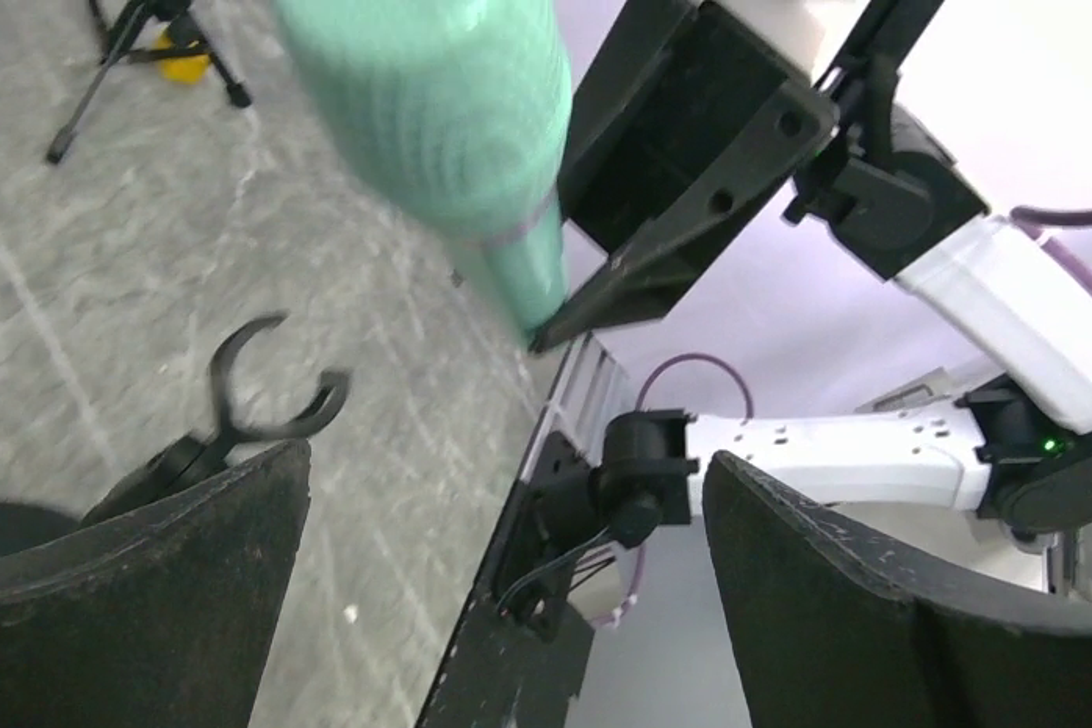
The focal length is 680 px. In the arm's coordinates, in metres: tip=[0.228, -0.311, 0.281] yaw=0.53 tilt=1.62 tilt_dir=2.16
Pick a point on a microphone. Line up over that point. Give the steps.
Microphone: at (434, 77)
Spot straight below the gripper: (67, 716)
Error right in the image: about -0.064 m (measured in the arm's xy plane; from this camera angle, the point appears right of the landing spot)
Error up in the image: about 0.003 m
Image right, in the arm's axes = (cos(yaw), sin(yaw)) = (cos(0.53), sin(0.53)) = (0.863, 0.506)
Image up, in the arm's axes = (-sin(yaw), cos(yaw)) = (-0.506, 0.863)
Move = error right * image right + error up * image up = -0.064 * (0.863, 0.506) + 0.003 * (-0.506, 0.863) = (-0.057, -0.030) m
Goal = tip + move = (0.228, -0.311) + (-0.057, -0.030) = (0.171, -0.341) m
Distance to move = sqrt((-0.057)^2 + (-0.030)^2) = 0.064 m
Lined up already (within 0.02 m)? 0.064 >= 0.02, so no
